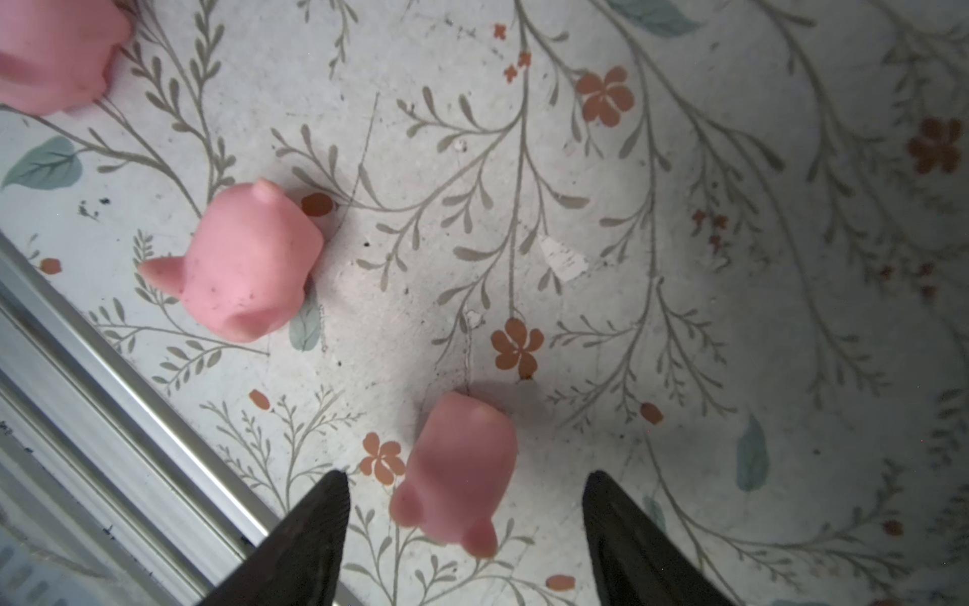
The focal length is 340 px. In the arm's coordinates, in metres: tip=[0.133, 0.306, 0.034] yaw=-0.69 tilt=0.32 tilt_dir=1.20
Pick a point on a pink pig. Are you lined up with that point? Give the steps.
Pink pig: at (237, 281)
Going straight down, the gripper lands at: (463, 485)
Gap right in the picture ≈ -0.060 m
Gap up in the picture ≈ 0.054 m
Picture right, in the arm's axes = (cos(yaw), sin(yaw)) = (cos(-0.69), sin(-0.69)) = (0.771, -0.637)
Picture up, in the arm's axes = (-sin(yaw), cos(yaw)) = (0.637, 0.771)
Move = gap right × picture right + gap up × picture up = -0.060 × (0.771, -0.637) + 0.054 × (0.637, 0.771) = (-0.012, 0.080) m
Goal = tip + move = (0.133, 0.306) + (-0.012, 0.080) = (0.121, 0.386) m
Distance to move = √((-0.012)² + 0.080²) = 0.081 m
Lined up (within 0.02 m)? 0.081 ≥ 0.02, so no
